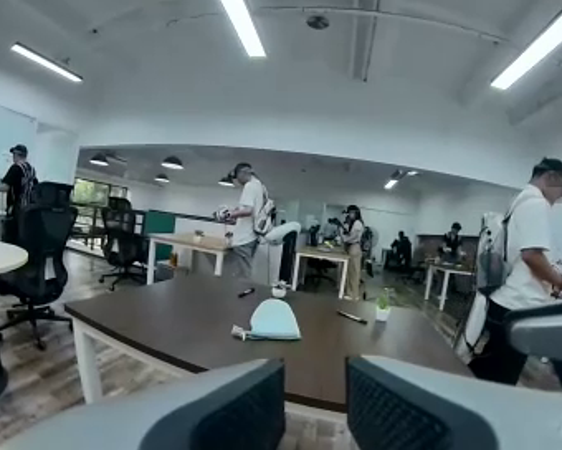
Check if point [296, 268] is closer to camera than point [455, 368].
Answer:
no
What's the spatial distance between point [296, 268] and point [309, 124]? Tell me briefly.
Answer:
Roughly 2.03 m in a straight line.
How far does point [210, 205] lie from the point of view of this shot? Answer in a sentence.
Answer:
The camera is 5.45 m from point [210, 205].
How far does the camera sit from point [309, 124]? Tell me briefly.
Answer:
Estimated at 3.31 m.
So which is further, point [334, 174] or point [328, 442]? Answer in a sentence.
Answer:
The farther one is point [334, 174].
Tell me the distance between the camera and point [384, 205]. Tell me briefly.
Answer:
Looks like 5.22 m.
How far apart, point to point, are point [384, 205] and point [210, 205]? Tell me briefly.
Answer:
About 3.83 m, straight-line.
